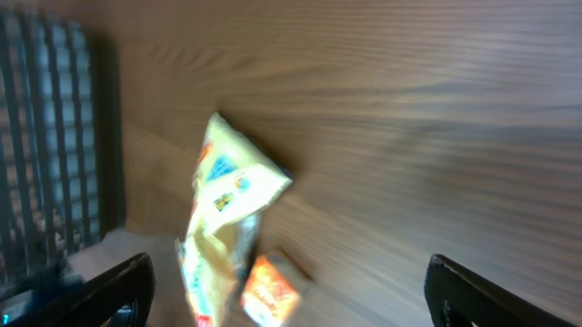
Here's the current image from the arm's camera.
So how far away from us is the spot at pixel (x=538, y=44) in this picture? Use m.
0.163
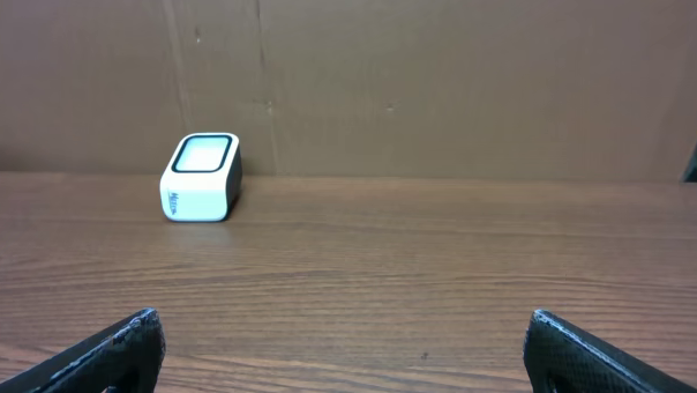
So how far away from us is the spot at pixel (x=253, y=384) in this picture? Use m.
0.285
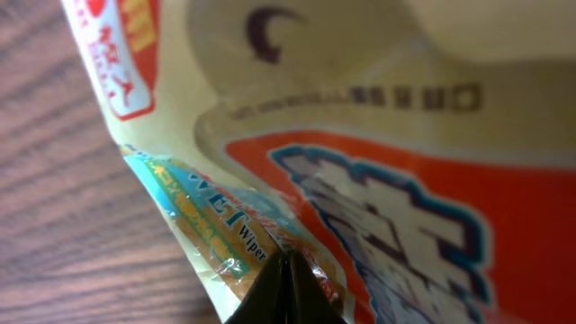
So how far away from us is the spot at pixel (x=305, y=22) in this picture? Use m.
0.078
